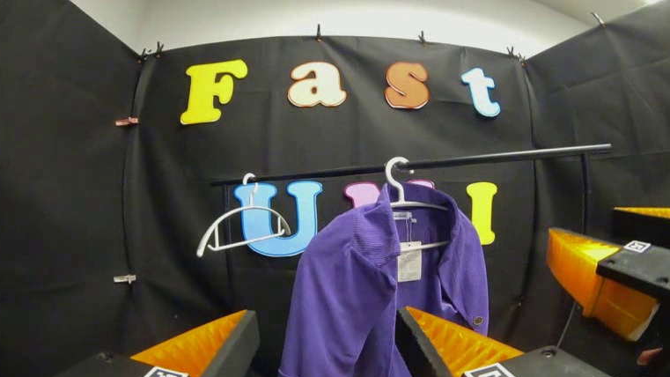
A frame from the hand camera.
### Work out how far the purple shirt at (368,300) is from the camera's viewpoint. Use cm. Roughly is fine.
47 centimeters

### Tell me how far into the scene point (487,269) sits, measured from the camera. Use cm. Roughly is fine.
102 centimeters

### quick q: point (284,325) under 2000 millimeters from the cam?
yes

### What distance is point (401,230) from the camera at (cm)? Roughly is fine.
55 centimeters

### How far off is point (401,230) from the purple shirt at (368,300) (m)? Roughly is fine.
0.17 meters

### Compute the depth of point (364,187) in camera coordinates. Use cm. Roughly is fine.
107 centimeters

